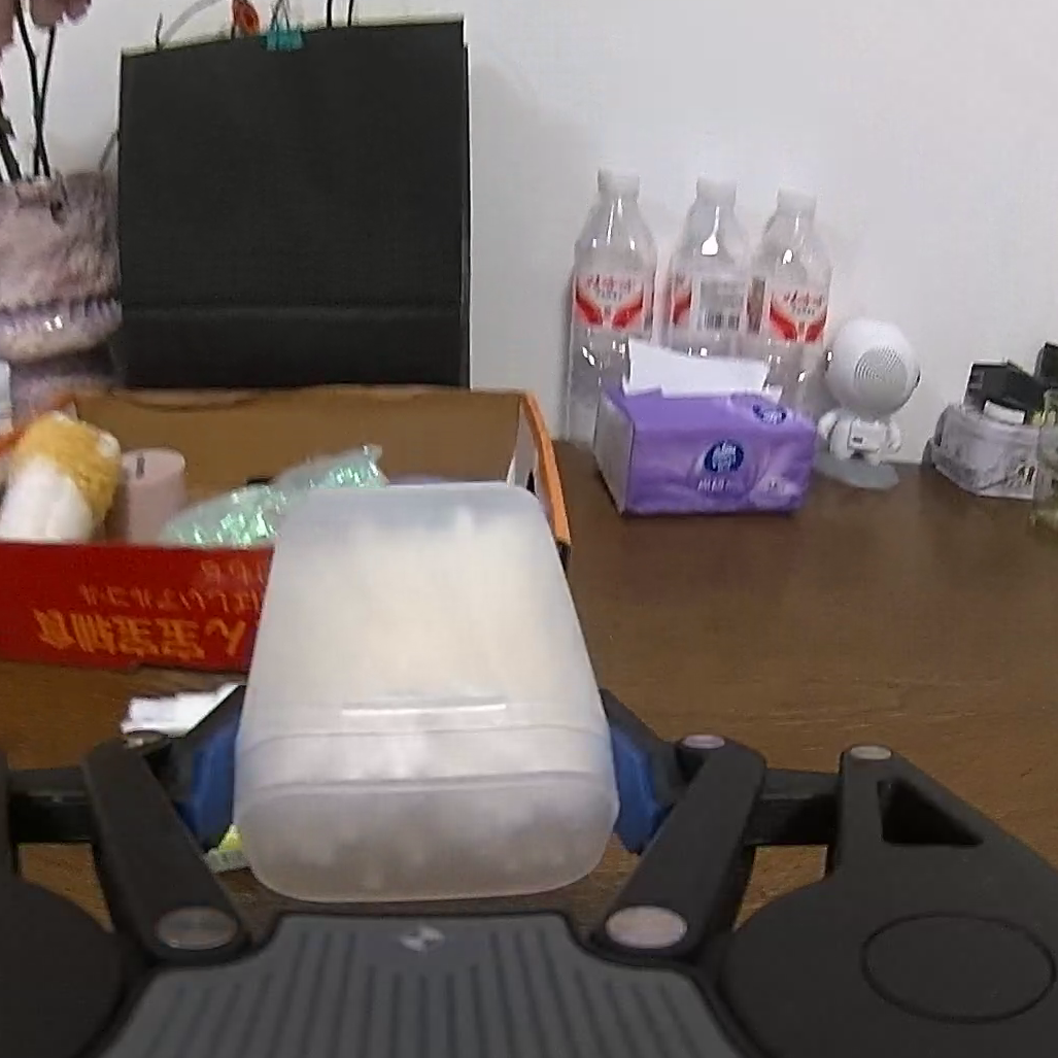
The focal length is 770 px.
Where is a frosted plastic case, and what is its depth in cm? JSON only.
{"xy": [420, 748], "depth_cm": 10.3}
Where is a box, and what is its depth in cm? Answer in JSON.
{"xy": [667, 454], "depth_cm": 47.5}
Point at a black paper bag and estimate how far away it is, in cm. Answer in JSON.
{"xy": [295, 175], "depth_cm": 47.3}
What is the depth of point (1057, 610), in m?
0.366
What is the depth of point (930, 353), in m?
0.572
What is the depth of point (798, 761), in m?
0.278
